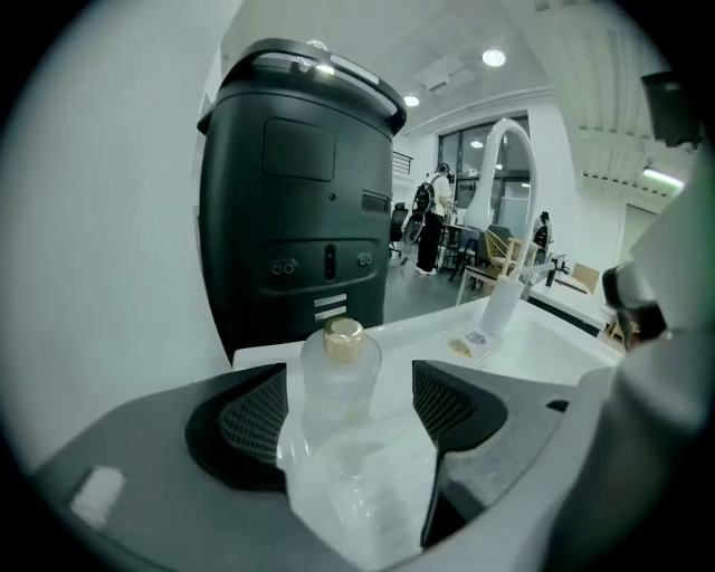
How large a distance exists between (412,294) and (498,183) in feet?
15.986

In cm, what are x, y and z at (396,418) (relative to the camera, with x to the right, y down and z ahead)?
(3.7, 13.0, 13.4)

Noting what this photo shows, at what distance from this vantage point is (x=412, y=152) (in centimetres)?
573.2

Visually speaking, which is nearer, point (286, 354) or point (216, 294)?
point (286, 354)

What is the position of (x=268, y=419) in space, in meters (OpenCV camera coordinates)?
(-0.042, 0.065, 0.062)

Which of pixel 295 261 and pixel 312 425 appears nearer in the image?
pixel 312 425

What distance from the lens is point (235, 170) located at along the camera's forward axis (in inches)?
9.66

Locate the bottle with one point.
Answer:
(334,375)

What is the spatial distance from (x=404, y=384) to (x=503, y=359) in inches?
8.13

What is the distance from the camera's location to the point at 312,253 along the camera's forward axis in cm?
38.1

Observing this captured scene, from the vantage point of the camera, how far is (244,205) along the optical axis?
10.84 inches

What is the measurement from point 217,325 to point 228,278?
0.441ft

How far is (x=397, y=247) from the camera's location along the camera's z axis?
361.9 cm

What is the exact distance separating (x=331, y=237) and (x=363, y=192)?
151mm

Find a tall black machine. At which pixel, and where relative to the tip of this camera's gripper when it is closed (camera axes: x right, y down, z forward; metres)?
[296, 200], offset (-0.134, -0.225, 0.212)

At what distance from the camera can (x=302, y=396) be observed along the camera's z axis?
0.467 feet

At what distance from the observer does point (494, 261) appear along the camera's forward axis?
1307mm

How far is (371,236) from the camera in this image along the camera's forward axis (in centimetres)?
47.7

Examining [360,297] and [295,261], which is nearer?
[295,261]
